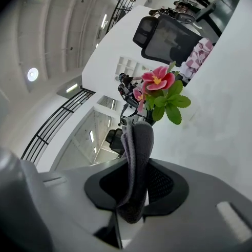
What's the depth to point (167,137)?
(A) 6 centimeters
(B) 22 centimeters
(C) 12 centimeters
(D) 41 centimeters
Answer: B
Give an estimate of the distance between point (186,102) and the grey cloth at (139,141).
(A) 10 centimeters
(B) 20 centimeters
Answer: A
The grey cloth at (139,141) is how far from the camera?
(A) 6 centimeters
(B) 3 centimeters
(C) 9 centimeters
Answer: C
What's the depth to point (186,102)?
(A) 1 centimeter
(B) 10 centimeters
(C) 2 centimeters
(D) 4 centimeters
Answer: B
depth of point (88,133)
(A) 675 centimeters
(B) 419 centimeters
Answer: B
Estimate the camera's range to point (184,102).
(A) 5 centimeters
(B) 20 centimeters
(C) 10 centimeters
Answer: C
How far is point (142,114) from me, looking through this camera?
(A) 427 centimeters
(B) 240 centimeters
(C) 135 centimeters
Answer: B
